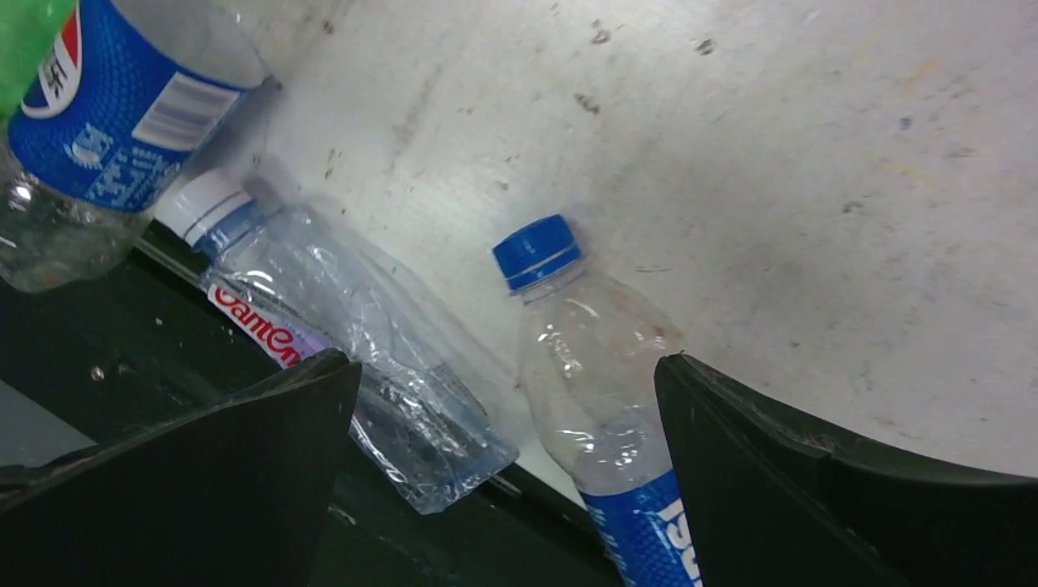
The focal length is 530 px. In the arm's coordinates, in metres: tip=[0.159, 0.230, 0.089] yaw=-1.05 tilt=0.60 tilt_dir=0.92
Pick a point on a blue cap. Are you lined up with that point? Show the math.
Blue cap: pixel (539, 251)
Going straight down, the gripper lands at: (556, 277)
Error right in the image: about -0.001 m
Error up in the image: about 0.019 m
Image right, in the arm's axes = (cos(yaw), sin(yaw)) = (cos(-1.05), sin(-1.05)) = (0.498, -0.867)
Image up, in the arm's axes = (-sin(yaw), cos(yaw)) = (0.867, 0.498)
Move = error right * image right + error up * image up = -0.001 * (0.498, -0.867) + 0.019 * (0.867, 0.498) = (0.016, 0.010) m
Goal = tip + move = (0.159, 0.230) + (0.016, 0.010) = (0.175, 0.240) m
Distance to move = sqrt(0.016^2 + 0.010^2) = 0.019 m
Lined up (within 0.02 m)? 0.019 < 0.02, so yes
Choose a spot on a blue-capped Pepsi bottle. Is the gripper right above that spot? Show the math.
Blue-capped Pepsi bottle: pixel (153, 66)
Going straight down, the gripper lands at: (556, 277)
Error right in the image: about -0.129 m
Error up in the image: about 0.080 m
Image right, in the arm's axes = (cos(yaw), sin(yaw)) = (cos(-1.05), sin(-1.05)) = (0.498, -0.867)
Image up, in the arm's axes = (-sin(yaw), cos(yaw)) = (0.867, 0.498)
Move = error right * image right + error up * image up = -0.129 * (0.498, -0.867) + 0.080 * (0.867, 0.498) = (0.005, 0.152) m
Goal = tip + move = (0.159, 0.230) + (0.005, 0.152) = (0.164, 0.382) m
Distance to move = sqrt(0.005^2 + 0.152^2) = 0.152 m
Lined up (within 0.02 m)? 0.152 >= 0.02, so no
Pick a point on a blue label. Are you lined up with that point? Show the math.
Blue label: pixel (116, 116)
Going straight down, the gripper lands at: (556, 277)
Error right in the image: about -0.149 m
Error up in the image: about 0.064 m
Image right, in the arm's axes = (cos(yaw), sin(yaw)) = (cos(-1.05), sin(-1.05)) = (0.498, -0.867)
Image up, in the arm's axes = (-sin(yaw), cos(yaw)) = (0.867, 0.498)
Move = error right * image right + error up * image up = -0.149 * (0.498, -0.867) + 0.064 * (0.867, 0.498) = (-0.019, 0.161) m
Goal = tip + move = (0.159, 0.230) + (-0.019, 0.161) = (0.140, 0.391) m
Distance to move = sqrt((-0.019)^2 + 0.161^2) = 0.162 m
Lined up (within 0.02 m)? 0.162 >= 0.02, so no
